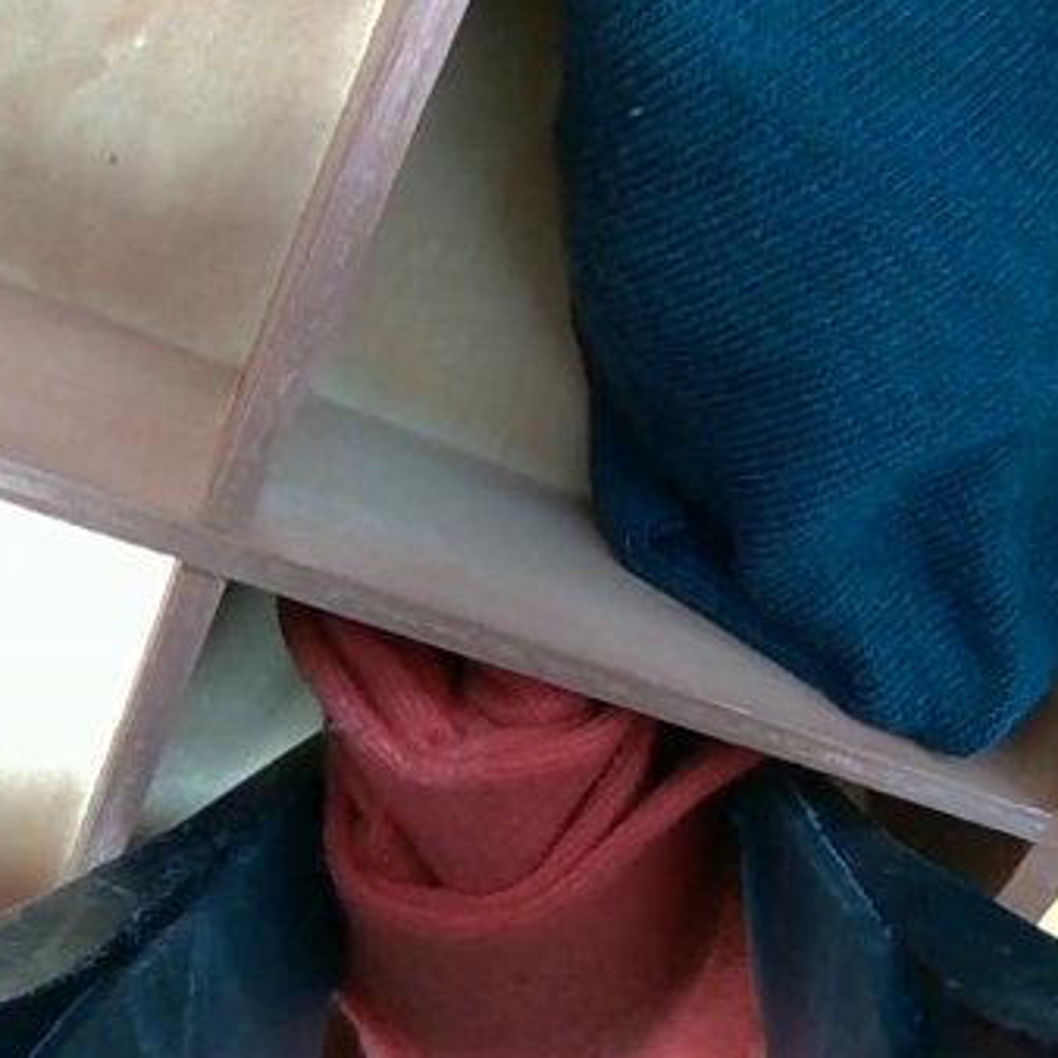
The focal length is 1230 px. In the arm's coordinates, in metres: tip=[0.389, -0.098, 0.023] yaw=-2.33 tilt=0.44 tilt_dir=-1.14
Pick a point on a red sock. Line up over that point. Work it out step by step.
Red sock: pixel (546, 996)
Where the gripper would land: (544, 766)
Offset right in the image ≈ -0.004 m
Offset up in the image ≈ -0.007 m
Image right, in the arm's axes = (cos(yaw), sin(yaw)) = (cos(-2.33), sin(-2.33)) = (-0.688, -0.725)
Image up, in the arm's axes = (-sin(yaw), cos(yaw)) = (0.725, -0.688)
Move = offset right · image right + offset up · image up = -0.004 · (-0.688, -0.725) + (-0.007) · (0.725, -0.688) = (-0.002, 0.008) m
Target = tip + move = (0.389, -0.098) + (-0.002, 0.008) = (0.387, -0.090) m
Distance to move = √((-0.002)² + 0.008²) = 0.008 m
Lined up to begin with (within 0.02 m)? 0.008 < 0.02, so yes
